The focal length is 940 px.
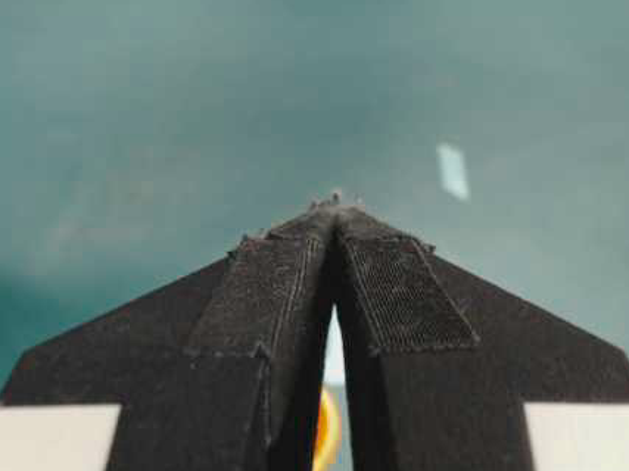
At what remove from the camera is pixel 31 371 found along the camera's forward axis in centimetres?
7.4

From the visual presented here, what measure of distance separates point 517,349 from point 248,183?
16.20 inches

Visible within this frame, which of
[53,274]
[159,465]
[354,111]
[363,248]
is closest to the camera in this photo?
[159,465]

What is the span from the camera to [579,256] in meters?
0.45

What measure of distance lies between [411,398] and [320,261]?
0.04 metres

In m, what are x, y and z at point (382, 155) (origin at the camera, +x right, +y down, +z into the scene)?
(0.036, -0.043, 0.499)

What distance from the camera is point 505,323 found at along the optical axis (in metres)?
0.08

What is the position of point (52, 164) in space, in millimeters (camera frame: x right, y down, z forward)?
(-137, -37, 491)

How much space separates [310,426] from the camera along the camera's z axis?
4.22 inches

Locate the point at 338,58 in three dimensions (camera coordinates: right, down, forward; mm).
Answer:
(14, -107, 563)

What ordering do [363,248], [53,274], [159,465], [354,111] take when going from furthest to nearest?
[354,111] > [53,274] > [363,248] > [159,465]

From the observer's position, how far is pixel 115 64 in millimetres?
555

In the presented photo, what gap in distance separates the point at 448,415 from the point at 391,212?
40.4cm

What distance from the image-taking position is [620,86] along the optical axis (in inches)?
21.81

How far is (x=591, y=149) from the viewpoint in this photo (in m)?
0.51

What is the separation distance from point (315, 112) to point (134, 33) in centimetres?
13.8

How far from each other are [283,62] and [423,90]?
0.09 metres

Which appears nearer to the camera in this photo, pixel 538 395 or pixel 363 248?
pixel 538 395

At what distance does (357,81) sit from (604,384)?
485mm

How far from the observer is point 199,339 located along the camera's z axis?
7.7 centimetres

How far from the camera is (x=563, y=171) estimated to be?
497 millimetres

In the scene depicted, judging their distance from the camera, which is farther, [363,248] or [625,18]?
[625,18]
